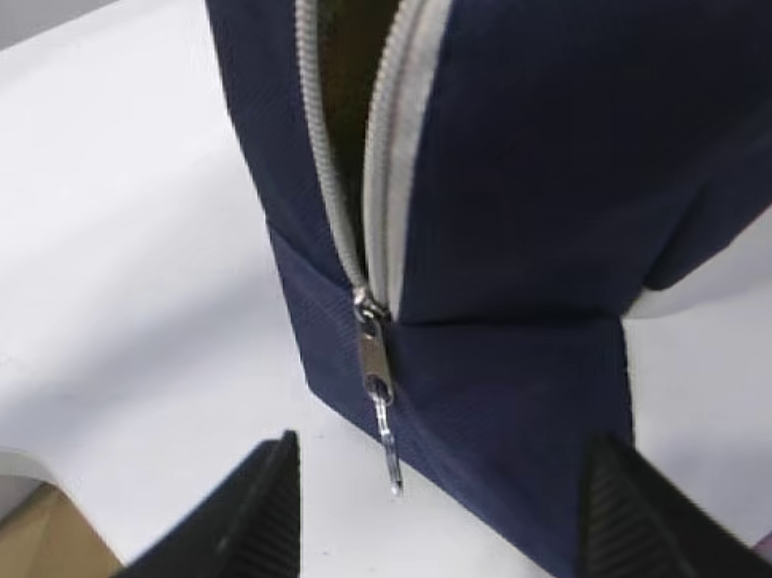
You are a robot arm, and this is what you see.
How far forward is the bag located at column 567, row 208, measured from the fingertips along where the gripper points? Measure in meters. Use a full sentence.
Counting only the direction the gripper points, the bag located at column 567, row 208 is ahead of the jaw tips by 0.019m.
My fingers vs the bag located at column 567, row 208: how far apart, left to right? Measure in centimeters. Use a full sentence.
Relative to the jaws, the side-to-side position of the bag located at column 567, row 208 is 2.2cm right.
